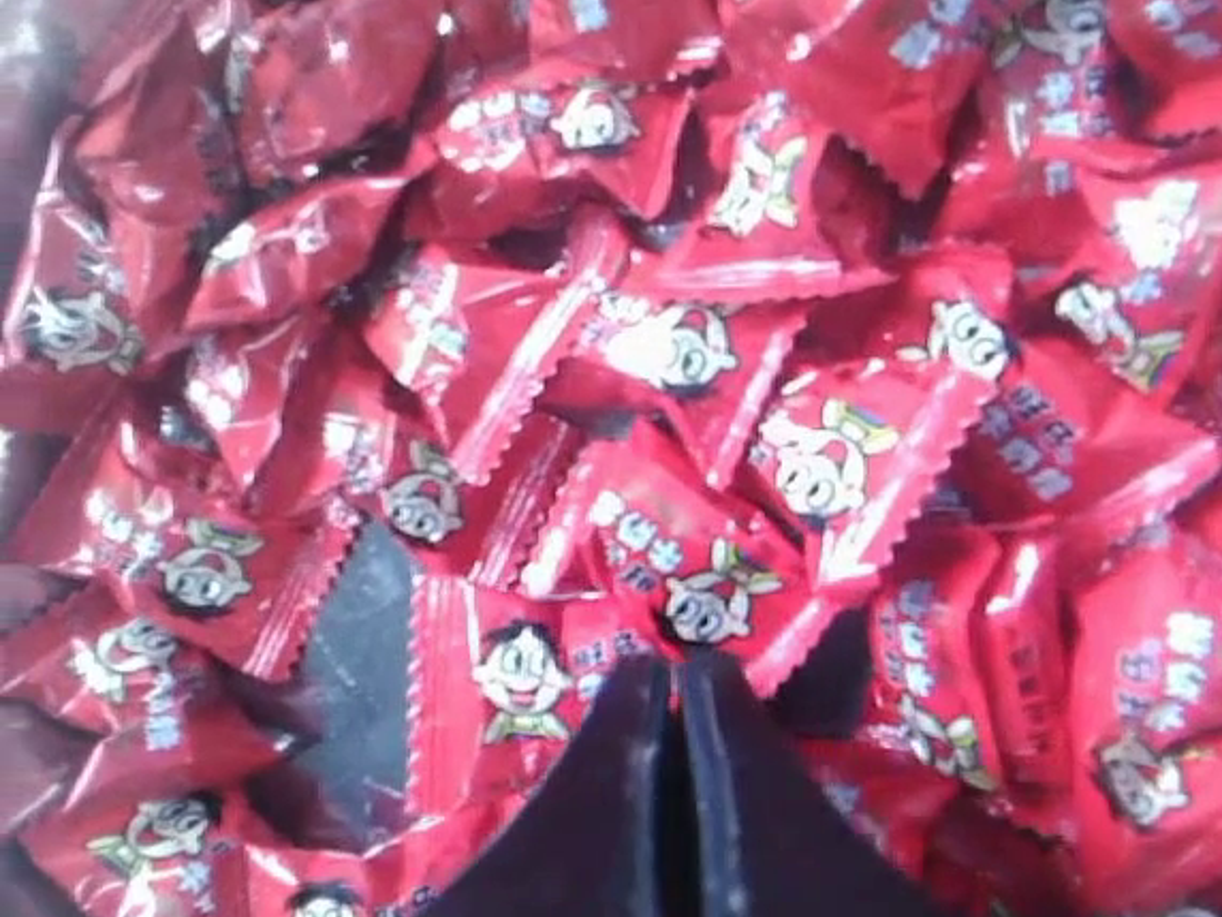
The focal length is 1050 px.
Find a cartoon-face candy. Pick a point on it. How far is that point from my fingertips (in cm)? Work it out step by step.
Where the fingertips would meet: at (675, 726), depth ≈ 12.0 cm
Cartoon-face candy: at (706, 618), depth ≈ 12.7 cm
Ahead = object depth − fingertip depth = 12.7 − 12.0 = 0.7 cm
Right of the fingertips ≈ 0.4 cm
Down from the fingertips ≈ -1.1 cm
Total distance = √(ahead² + right² + down²) = √(0.7² + 0.4² + (-1.1)²) = 1.4 cm
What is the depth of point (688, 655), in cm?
11.4
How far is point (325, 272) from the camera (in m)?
0.141
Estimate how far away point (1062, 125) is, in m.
0.123
